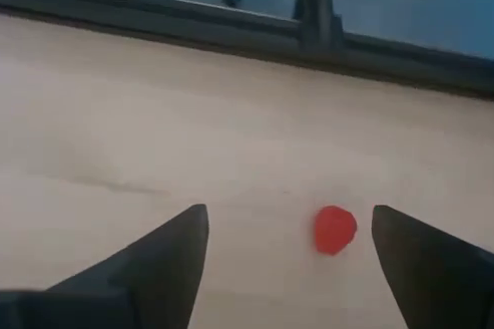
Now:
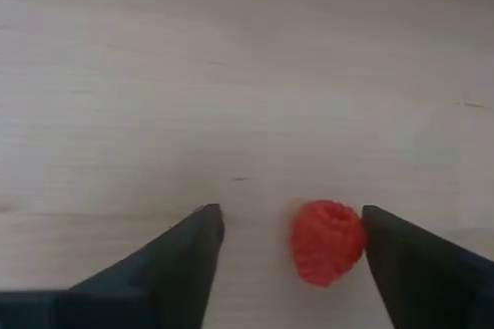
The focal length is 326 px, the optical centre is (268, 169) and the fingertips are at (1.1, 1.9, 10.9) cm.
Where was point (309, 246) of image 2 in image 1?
[323, 231]
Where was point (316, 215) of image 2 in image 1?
[328, 213]
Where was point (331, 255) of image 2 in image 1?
[337, 237]
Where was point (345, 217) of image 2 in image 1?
[345, 216]
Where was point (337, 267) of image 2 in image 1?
[340, 244]
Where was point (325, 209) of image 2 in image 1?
[334, 210]
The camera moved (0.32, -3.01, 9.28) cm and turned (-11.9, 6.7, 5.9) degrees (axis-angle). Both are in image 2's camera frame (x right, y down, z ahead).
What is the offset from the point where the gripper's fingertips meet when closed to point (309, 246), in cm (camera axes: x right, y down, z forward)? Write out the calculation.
Same point in image 1: (323, 231)
Lens distortion: small
With the camera's turn undone = (323, 231) rotated by (11.9, -6.7, -5.9) degrees = (286, 158)
Disparity in y = 158 - 246 = -88 px
Pixels from centre = 158 - 169 = -11 px
Depth = (focal length · move down - pixels from centre · move ahead) / disparity = (326 · (-3.01) - (-11) · 9.28) / (-88) = (-981.26 - (-102.08)) / (-88) = -879.18 / (-88) = 10.0 cm
Right of the camera = (x - centre x) · depth / focal length = (309 - 268) · 10.0 / 326 = 1.3 cm
Down from the camera = (y - centre y) · depth / focal length = (246 - 169) · 10.0 / 326 = 2.4 cm
From the fingertips = (right, down, depth) - fingertips = (1.3, 2.4, 10.0) - (1.1, 1.9, 10.9) = (0.2, 0.5, -0.9) cm
Between the fingers? yes
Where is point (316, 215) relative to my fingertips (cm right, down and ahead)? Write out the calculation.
Same point in image 1: (328, 213)
Lens distortion: small
With the camera's turn undone = (328, 213) rotated by (11.9, -6.7, -5.9) degrees = (290, 141)
Disparity in y = 141 - 215 = -74 px
Pixels from centre = 141 - 169 = -28 px
Depth = (focal length · move down - pixels from centre · move ahead) / disparity = (326 · (-3.01) - (-28) · 9.28) / (-74) = (-981.26 - (-259.84)) / (-74) = -721.42 / (-74) = 9.7 cm
Right of the camera = (x - centre x) · depth / focal length = (316 - 268) · 9.7 / 326 = 1.4 cm
Down from the camera = (y - centre y) · depth / focal length = (215 - 169) · 9.7 / 326 = 1.4 cm
From the fingertips = (right, down, depth) - fingertips = (1.4, 1.4, 9.7) - (1.1, 1.9, 10.9) = (0.3, -0.5, -1.2) cm
Between the fingers? yes
